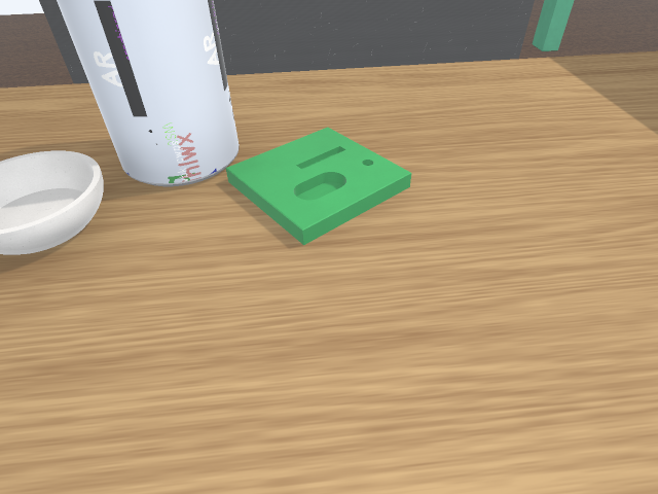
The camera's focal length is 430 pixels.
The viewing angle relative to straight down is 48 degrees.
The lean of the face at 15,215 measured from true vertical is 90 degrees.
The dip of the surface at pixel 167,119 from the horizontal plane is 90 degrees.
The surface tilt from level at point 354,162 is 0 degrees.
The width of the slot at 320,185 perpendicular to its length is 1.8 cm.
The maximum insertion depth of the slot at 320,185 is 0.7 cm.
